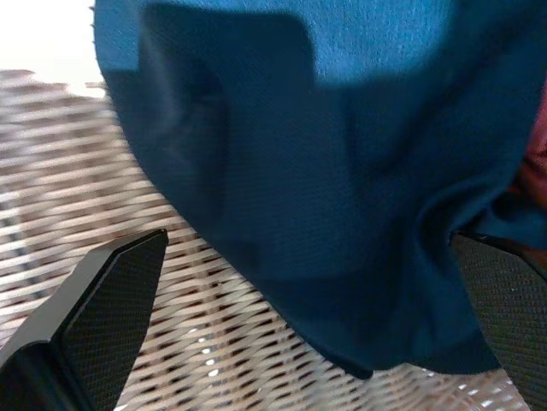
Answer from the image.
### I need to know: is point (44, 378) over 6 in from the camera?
no

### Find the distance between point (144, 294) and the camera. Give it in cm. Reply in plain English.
In this image, the depth of point (144, 294) is roughly 8.9 cm.

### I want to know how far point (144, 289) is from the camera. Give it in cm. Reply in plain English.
Point (144, 289) sits 9.0 cm from the camera.

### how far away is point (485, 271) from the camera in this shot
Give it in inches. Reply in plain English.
The camera sees point (485, 271) at a depth of 3.7 in.

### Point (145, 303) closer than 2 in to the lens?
no

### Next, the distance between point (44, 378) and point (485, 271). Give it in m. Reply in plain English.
The 3D distance between point (44, 378) and point (485, 271) comes to 0.106 m.

